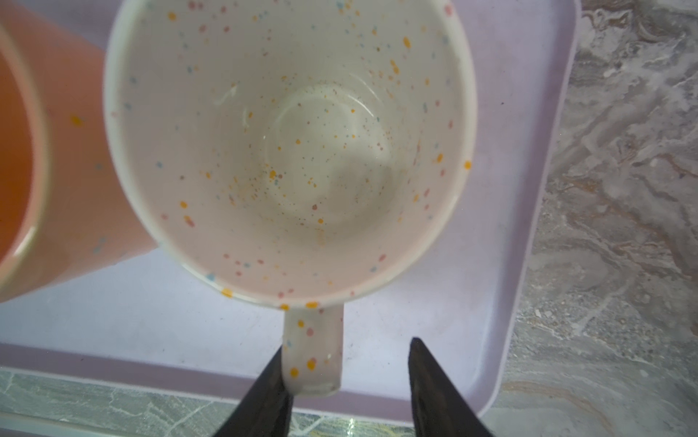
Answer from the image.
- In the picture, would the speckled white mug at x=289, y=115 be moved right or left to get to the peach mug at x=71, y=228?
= left
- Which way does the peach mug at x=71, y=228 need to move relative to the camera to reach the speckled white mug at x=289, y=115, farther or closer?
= farther
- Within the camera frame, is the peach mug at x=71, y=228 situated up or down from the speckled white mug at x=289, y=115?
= down
